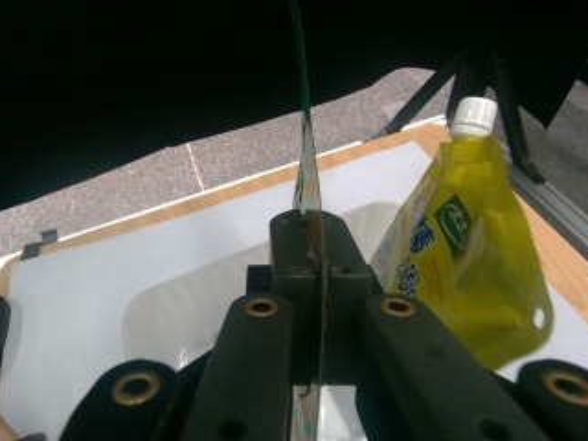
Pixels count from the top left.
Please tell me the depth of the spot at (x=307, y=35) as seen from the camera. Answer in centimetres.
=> 120.0cm
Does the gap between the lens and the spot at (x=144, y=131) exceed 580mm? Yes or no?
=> yes
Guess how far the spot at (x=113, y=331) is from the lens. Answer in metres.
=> 0.373m
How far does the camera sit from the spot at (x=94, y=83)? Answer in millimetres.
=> 1043mm
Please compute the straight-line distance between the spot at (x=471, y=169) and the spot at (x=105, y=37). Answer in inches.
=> 41.2in
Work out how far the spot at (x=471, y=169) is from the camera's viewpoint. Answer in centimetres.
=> 21.3cm
